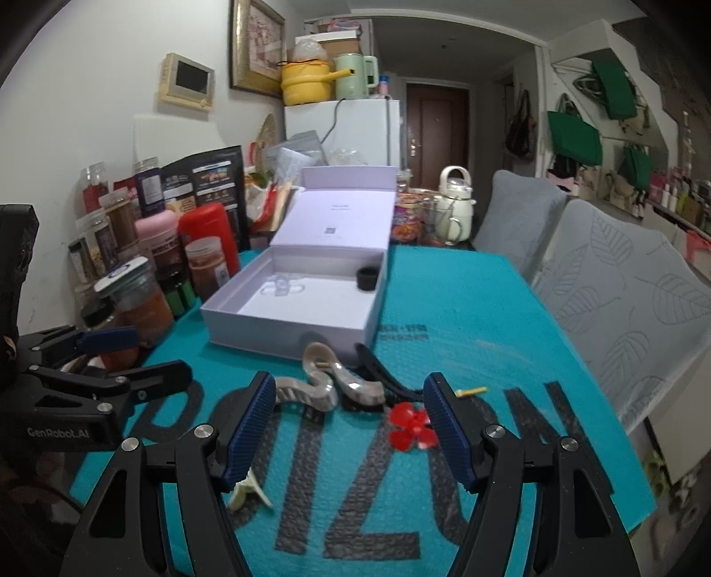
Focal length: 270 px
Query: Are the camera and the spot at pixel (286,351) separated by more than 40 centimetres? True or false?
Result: false
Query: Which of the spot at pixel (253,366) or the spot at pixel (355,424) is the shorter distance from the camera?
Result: Closer: the spot at pixel (355,424)
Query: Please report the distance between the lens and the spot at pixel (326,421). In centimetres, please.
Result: It's roughly 25.3 centimetres from the lens.
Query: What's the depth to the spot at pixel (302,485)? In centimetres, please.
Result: It's roughly 19.5 centimetres from the lens.
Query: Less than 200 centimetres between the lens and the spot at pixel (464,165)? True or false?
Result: false
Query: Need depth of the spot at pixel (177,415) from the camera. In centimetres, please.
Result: I'd say 24.7 centimetres.
